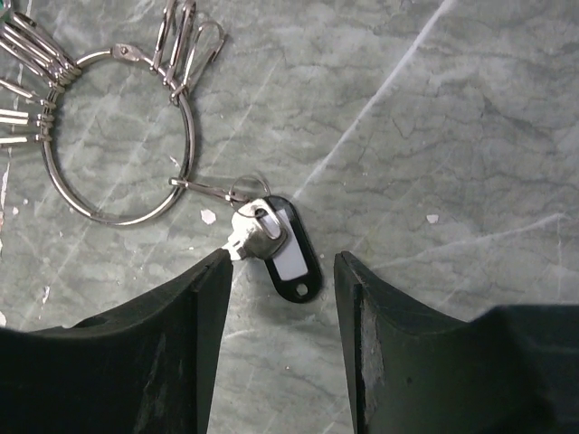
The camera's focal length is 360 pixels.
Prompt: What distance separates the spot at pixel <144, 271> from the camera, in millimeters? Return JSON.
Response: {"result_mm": 174}

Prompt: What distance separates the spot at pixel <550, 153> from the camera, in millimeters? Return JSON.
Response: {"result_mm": 132}

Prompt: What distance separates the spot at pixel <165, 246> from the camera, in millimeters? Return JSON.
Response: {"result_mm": 170}

